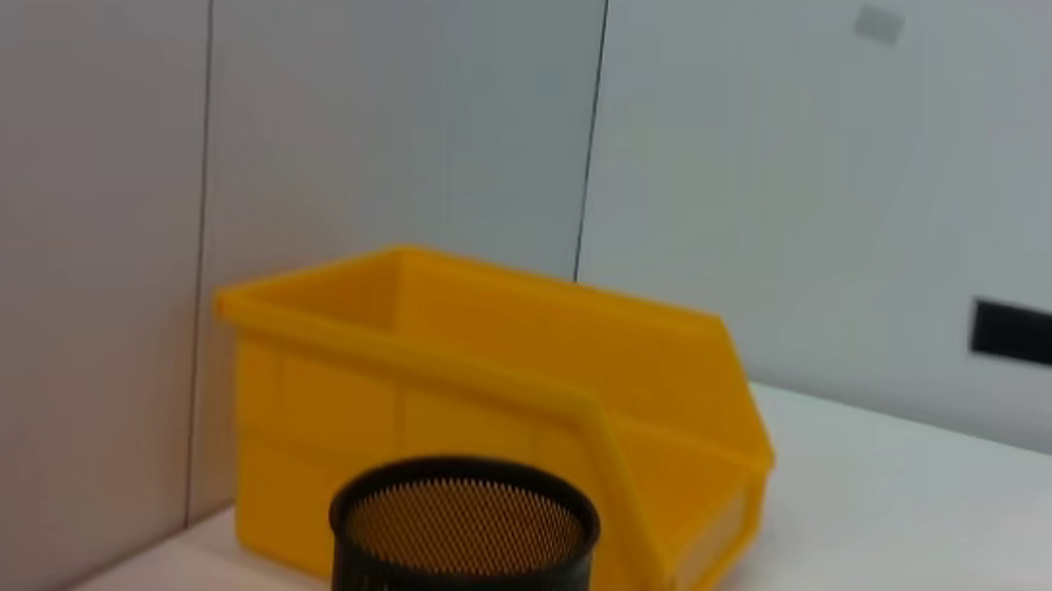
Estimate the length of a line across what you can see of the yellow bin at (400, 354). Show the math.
Real size ≈ 23.7 cm
Edge pixels: (238, 392), (758, 515)
Size in the image = √((758 - 238)² + (515 - 392)²) = 534 px
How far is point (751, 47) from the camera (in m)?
0.825
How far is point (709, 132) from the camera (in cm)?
84.6
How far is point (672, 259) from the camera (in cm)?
87.1
